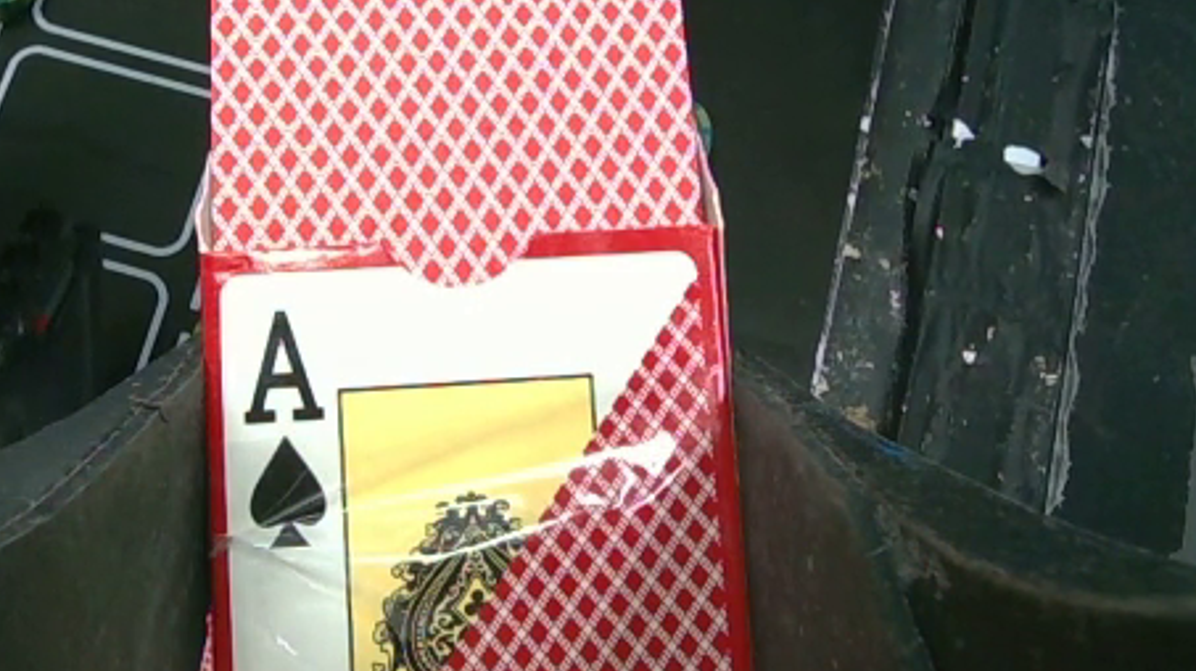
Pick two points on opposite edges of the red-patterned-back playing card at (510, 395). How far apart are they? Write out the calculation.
Actual size ≈ 6.2 cm
Opposite edges: (212, 405), (727, 389)
Size in pixels = √((727 − 212)² + (405 − 389)²) = 515 px
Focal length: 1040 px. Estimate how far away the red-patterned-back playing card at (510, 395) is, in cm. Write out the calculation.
Distance from the camera = focal length × actual size / size in pixels = 1040 × 6.2 / 515 = 12.5 cm
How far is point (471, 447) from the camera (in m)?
0.122
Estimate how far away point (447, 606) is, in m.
0.118
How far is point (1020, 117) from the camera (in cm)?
44.9
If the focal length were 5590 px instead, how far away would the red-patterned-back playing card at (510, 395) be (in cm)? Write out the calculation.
Distance from the camera = focal length × actual size / size in pixels = 5590 × 6.2 / 515 = 67.3 cm
